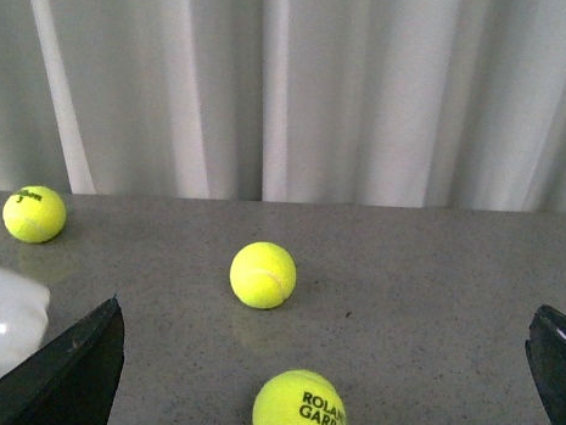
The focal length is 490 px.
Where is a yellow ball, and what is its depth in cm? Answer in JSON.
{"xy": [300, 423], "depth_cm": 32.2}
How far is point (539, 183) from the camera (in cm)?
70.4
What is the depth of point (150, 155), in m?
0.714
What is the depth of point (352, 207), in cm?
70.5
